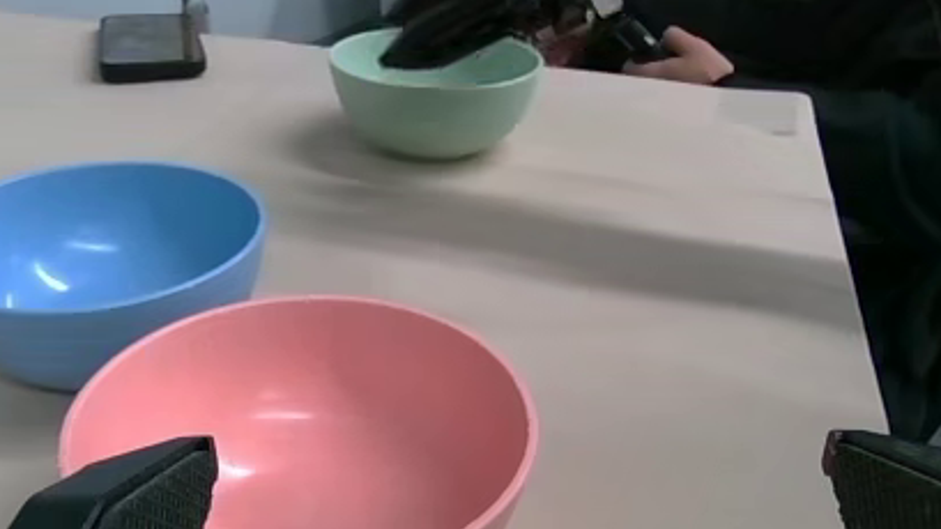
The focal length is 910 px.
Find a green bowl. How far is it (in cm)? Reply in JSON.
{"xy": [435, 93], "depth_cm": 51.4}
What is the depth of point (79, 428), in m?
0.25
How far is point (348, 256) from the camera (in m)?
0.46
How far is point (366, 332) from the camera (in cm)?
31.4
